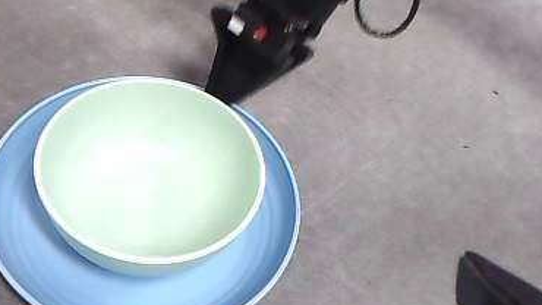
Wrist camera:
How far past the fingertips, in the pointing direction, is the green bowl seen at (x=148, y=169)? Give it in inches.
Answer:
12.4 in.
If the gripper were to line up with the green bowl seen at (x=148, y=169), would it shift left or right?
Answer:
Left.
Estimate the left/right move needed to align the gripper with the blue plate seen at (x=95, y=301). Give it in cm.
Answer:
Left by 7.9 cm.
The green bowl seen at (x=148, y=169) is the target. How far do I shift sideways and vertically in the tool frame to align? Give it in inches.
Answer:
Left by 2.3 in, down by 5.0 in.
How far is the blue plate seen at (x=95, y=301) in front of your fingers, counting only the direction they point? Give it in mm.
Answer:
223 mm.
